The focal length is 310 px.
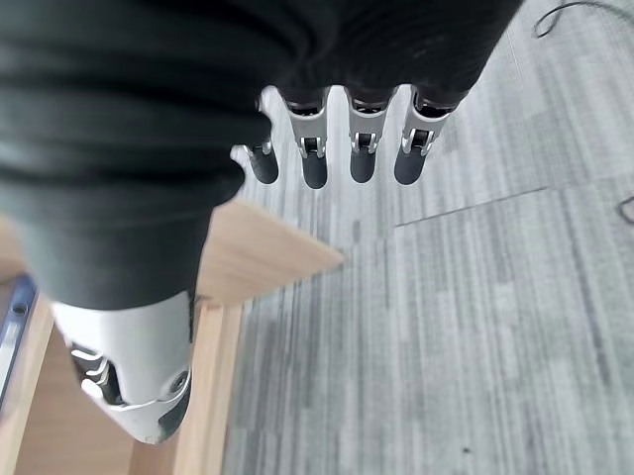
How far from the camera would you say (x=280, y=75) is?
0.217ft

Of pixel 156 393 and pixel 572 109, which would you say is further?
pixel 572 109

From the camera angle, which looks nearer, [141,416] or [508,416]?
[141,416]

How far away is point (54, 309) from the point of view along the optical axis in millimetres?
60

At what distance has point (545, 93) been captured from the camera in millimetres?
645

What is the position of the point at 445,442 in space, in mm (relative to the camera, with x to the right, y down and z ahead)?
(255, 341, 559)

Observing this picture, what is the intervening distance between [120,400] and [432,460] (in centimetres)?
65.8

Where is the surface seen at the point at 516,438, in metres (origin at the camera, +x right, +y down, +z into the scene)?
(0.346, 0.303, 0.504)

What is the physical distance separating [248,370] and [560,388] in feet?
2.302

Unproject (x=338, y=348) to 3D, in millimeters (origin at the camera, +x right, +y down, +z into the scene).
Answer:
(84, 230, 744)

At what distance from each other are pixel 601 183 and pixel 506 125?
0.718ft

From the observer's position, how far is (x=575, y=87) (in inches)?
24.12

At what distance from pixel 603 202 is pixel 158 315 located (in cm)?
72.6

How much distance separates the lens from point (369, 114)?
0.437 ft

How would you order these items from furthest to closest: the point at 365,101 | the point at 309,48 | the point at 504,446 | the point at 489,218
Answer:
the point at 489,218 > the point at 504,446 > the point at 365,101 > the point at 309,48

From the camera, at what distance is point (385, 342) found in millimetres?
681

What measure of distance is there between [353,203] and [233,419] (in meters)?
0.683

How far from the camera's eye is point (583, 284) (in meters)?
0.515

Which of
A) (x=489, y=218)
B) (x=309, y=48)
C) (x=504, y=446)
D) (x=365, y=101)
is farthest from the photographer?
(x=489, y=218)

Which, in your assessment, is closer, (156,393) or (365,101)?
(156,393)

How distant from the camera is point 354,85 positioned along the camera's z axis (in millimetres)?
89

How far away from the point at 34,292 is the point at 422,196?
0.916 m

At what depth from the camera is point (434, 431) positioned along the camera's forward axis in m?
0.574
